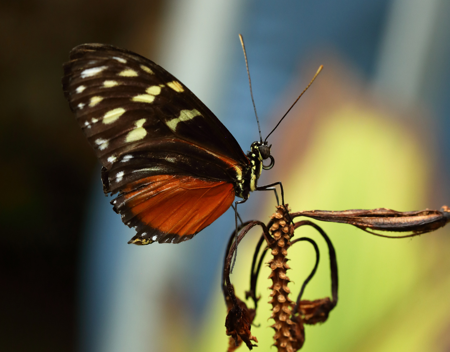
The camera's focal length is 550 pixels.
Quick one: depth of the exotic butterfly @ [157, 144]? Round it. Spell it out. Ten centimetres.
